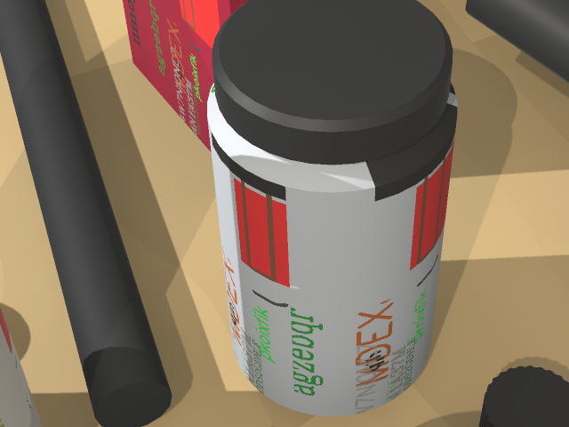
| farther one between the spot at (231, 0) and the jar seen at (332, 194) | The spot at (231, 0). |
| the spot at (148, 77) to the jar seen at (332, 194) dist | 21.5 cm. |
| depth of the spot at (428, 39) | 28.0 cm. |
| the spot at (382, 206) camera depth | 27.9 cm. |
| the spot at (395, 255)–the spot at (258, 142) distance | 5.3 cm. |
